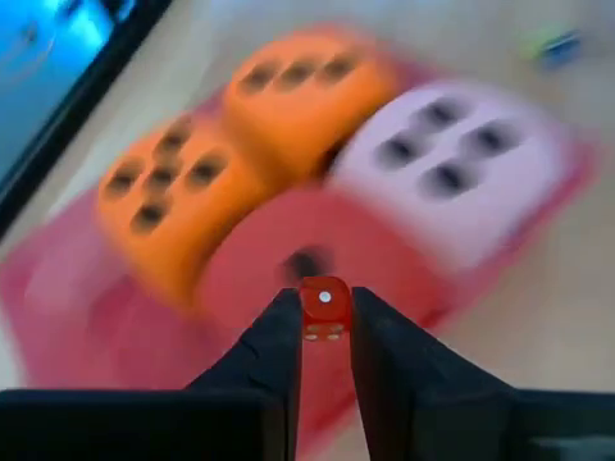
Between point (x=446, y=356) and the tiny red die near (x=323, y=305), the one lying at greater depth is the tiny red die near (x=323, y=305).
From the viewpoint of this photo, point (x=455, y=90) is twenty-one centimetres away.
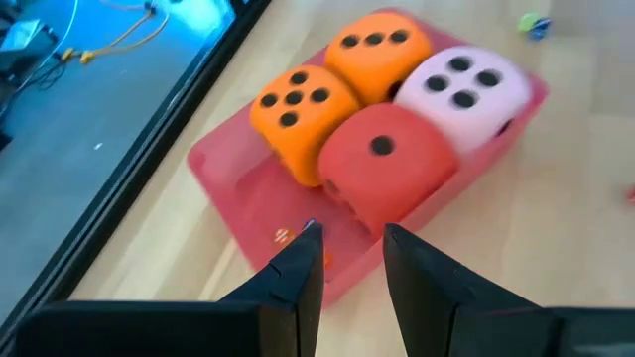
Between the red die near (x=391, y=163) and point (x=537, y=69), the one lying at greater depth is point (x=537, y=69).
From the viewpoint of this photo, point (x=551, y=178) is twenty-eight centimetres away.
